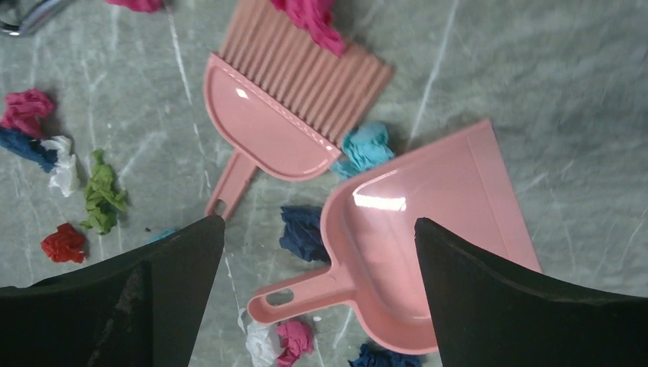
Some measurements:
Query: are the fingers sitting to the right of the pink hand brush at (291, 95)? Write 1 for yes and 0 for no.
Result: 1
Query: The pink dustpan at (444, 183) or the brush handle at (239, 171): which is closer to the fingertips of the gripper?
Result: the pink dustpan
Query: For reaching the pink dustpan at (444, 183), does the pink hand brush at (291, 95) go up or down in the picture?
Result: down
